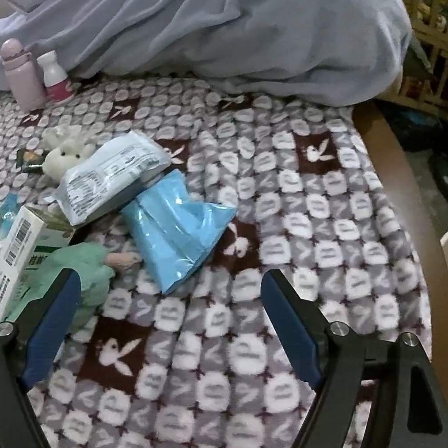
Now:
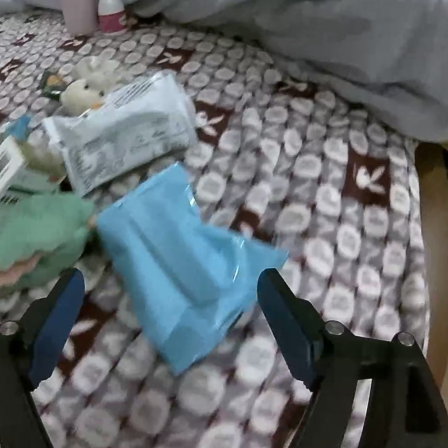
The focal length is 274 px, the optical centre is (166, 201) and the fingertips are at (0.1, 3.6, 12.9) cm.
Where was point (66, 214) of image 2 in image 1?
[86, 259]
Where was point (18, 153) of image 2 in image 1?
[37, 217]
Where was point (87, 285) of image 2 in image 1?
[121, 313]
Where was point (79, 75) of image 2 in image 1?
[51, 146]
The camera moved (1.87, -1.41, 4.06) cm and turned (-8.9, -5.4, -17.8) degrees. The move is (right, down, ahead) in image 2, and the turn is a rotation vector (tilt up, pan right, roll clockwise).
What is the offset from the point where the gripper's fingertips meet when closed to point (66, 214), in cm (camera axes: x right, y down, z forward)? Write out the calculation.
Match in image 1: (86, 259)
Lens distortion: small
With the camera's turn undone = (86, 259) rotated by (8.9, 5.4, 17.8) degrees = (107, 193)
Parallax in x = 107 − 66 = 41 px
Pixels from centre = 107 − 166 = -59 px
Depth = (focal length × move right − pixels from centre × move ahead) / parallax = (274 × 1.87 − (-59) × 4.06) / 41 = (512.38 − (-239.54)) / 41 = 751.92 / 41 = 18.3 cm
Right of the camera ≈ -7.1 cm
Down from the camera ≈ 0.9 cm
Offset = (right, down, depth) − fingertips = (-7.1, 0.9, 18.3) − (0.1, 3.6, 12.9) = (-7.2, -2.7, 5.4) cm
Between the fingers? no
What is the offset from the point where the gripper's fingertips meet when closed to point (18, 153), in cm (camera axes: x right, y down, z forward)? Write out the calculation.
Match in image 1: (37, 217)
Lens distortion: too large to triangulate
Estimated depth ≈ 14.9 cm
Right of the camera ≈ -9.2 cm
Down from the camera ≈ -2.9 cm
Offset = (right, down, depth) − fingertips = (-9.2, -2.9, 14.9) − (0.1, 3.6, 12.9) = (-9.3, -6.5, 2.0) cm
Between the fingers? no
